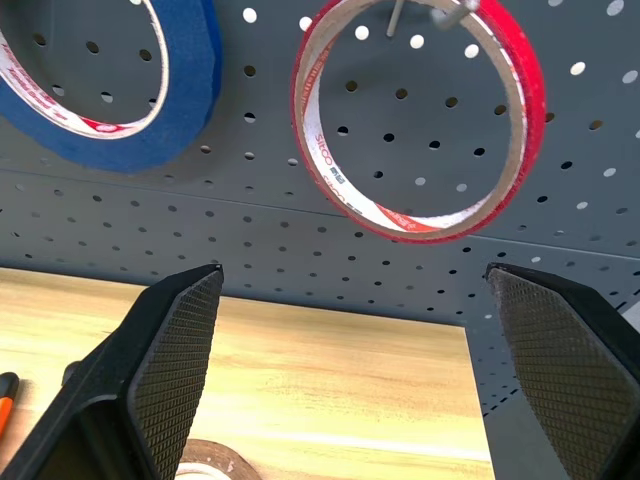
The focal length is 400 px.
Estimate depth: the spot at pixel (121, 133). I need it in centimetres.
Roughly 19.3 centimetres

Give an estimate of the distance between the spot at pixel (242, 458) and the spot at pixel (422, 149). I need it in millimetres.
Roughly 210 millimetres

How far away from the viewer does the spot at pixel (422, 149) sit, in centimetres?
Roughly 20.2 centimetres

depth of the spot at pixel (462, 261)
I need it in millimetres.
Roughly 272 millimetres

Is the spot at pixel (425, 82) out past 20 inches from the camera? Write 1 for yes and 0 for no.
0

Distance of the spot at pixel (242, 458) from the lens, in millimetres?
Roughly 241 millimetres

